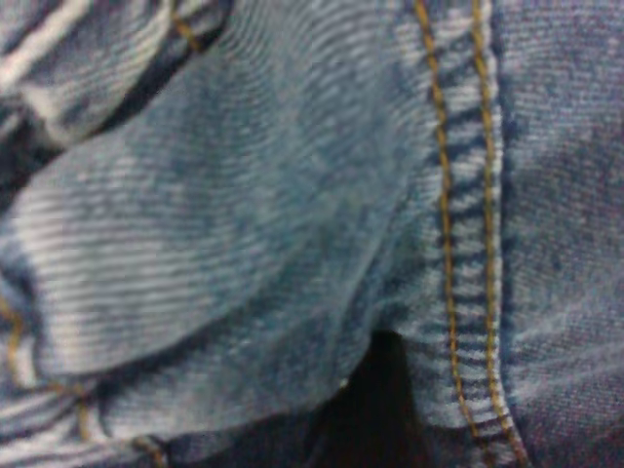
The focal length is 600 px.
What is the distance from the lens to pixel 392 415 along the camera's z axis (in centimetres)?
9.2

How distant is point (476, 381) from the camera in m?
0.118

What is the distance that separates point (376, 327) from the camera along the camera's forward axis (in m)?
0.111

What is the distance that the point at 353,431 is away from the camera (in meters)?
0.087

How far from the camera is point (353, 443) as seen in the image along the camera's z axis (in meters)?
0.084

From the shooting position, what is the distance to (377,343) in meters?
0.114

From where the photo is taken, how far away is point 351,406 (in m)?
0.095

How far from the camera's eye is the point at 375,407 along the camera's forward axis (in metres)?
0.094

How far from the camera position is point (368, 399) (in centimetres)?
9.7
